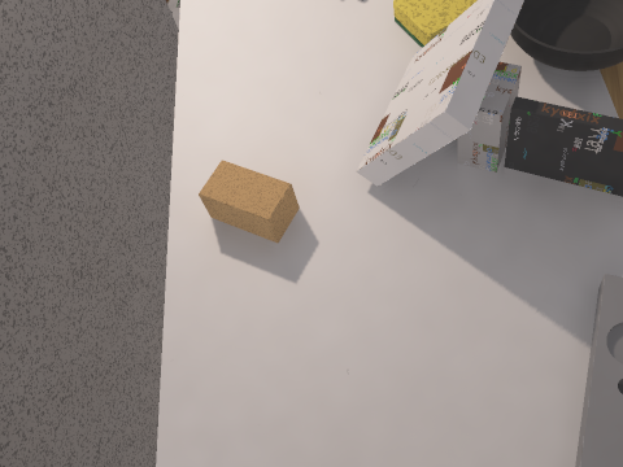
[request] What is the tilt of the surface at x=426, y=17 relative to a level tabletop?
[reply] ~0 deg
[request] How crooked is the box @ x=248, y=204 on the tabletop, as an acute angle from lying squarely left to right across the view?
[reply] ~28 deg
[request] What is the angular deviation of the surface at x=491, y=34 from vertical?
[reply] ~52 deg
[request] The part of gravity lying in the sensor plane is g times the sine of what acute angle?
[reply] ~33 deg
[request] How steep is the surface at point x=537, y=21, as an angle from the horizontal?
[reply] ~30 deg
